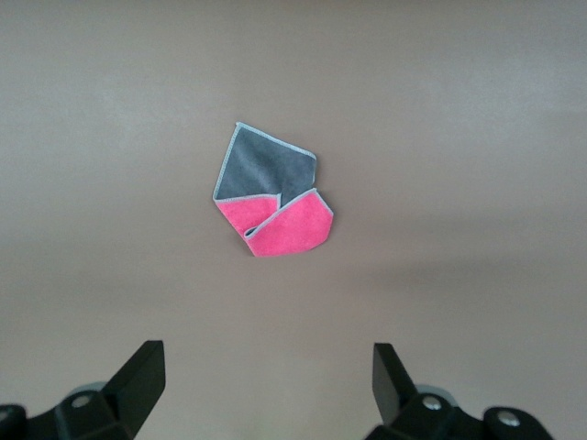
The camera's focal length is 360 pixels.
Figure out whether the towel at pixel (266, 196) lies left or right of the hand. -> Left
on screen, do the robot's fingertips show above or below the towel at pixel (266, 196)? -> Below
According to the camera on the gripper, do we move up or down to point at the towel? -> Up
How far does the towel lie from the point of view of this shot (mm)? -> Around 554 millimetres
